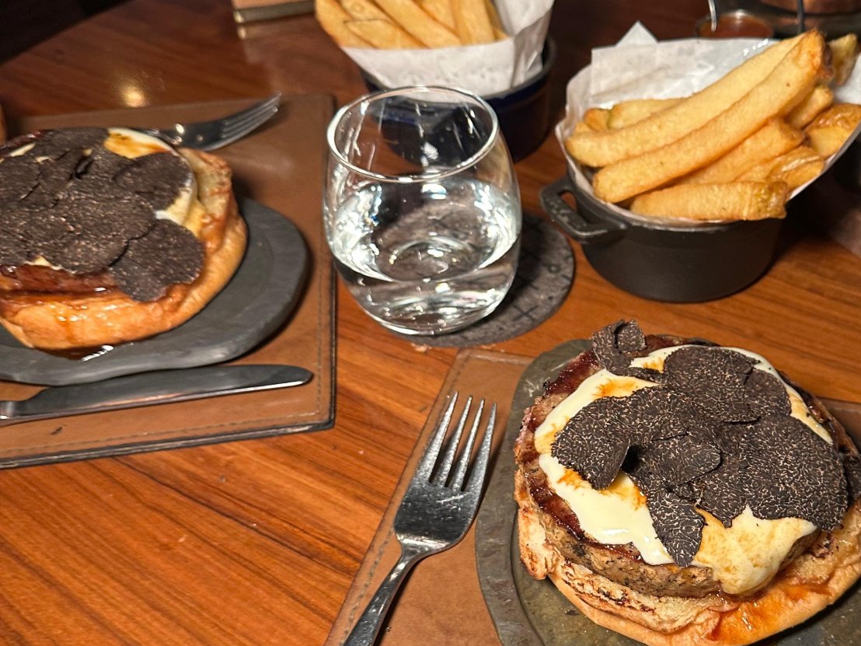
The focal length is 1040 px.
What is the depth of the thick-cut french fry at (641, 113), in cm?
44.8
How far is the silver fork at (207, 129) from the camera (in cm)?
53.8
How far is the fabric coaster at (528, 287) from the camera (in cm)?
47.6
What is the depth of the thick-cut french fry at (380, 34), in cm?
48.7
